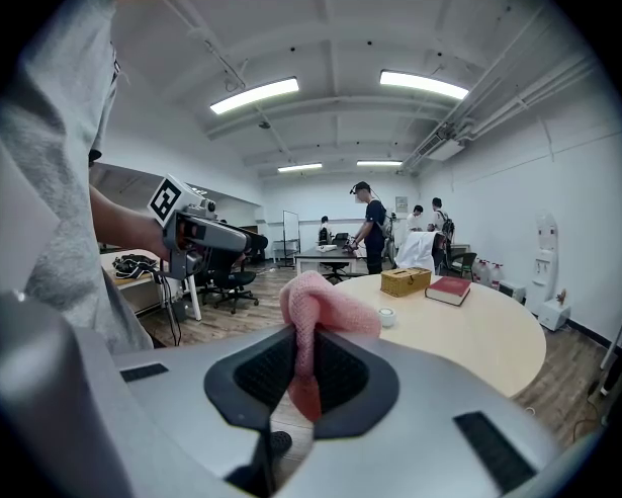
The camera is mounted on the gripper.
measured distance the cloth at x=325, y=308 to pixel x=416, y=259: 1.33 m
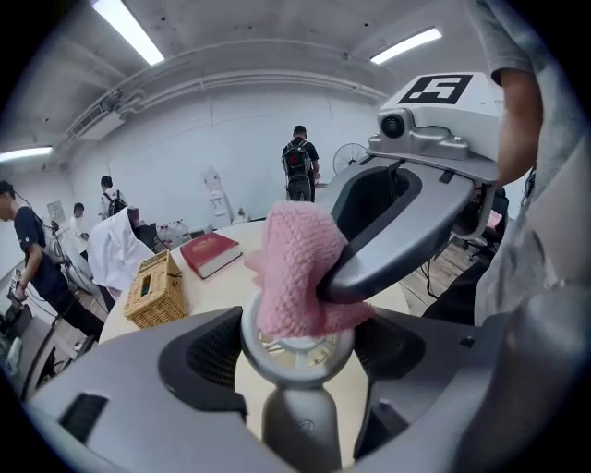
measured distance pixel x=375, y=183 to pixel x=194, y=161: 3.16 m
